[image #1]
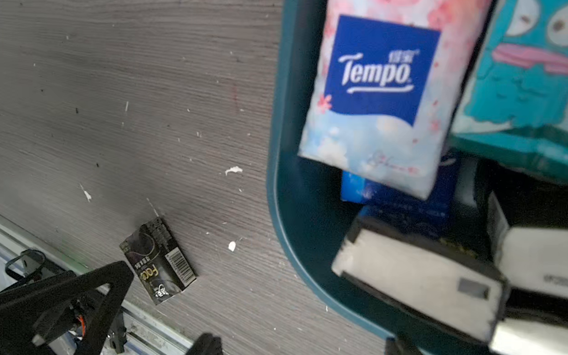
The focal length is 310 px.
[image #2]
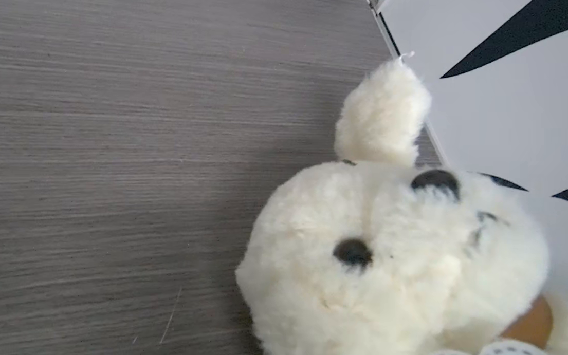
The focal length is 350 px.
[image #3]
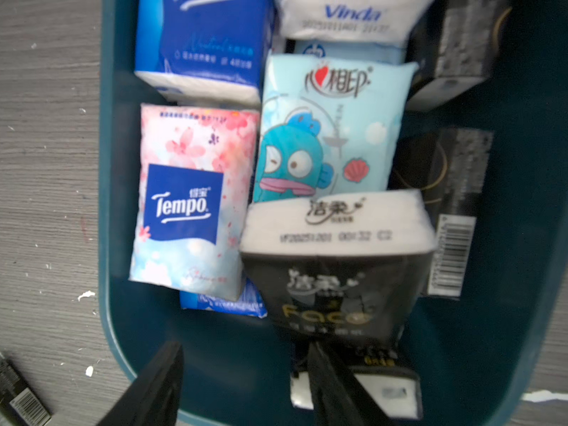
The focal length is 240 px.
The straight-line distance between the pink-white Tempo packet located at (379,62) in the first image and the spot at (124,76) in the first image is 235 millimeters.
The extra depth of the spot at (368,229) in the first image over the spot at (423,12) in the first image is 21 millimeters.
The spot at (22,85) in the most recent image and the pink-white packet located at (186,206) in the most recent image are 177 millimeters apart.
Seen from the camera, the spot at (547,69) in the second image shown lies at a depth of 357 millimeters.
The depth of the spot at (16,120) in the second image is 171 millimeters.
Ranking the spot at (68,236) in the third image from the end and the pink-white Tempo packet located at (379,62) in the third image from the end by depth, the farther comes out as the spot at (68,236) in the third image from the end.
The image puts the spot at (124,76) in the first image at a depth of 262 millimeters.
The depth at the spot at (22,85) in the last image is 146 millimeters.
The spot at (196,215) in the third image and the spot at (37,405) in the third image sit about 238 millimeters from each other.
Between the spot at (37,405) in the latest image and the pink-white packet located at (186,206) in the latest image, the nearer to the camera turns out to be the pink-white packet located at (186,206) in the latest image.
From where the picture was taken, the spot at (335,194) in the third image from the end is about 154 millimeters away.
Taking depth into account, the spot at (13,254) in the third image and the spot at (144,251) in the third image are 174 millimeters apart.
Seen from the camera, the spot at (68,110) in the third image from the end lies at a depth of 325 millimeters.
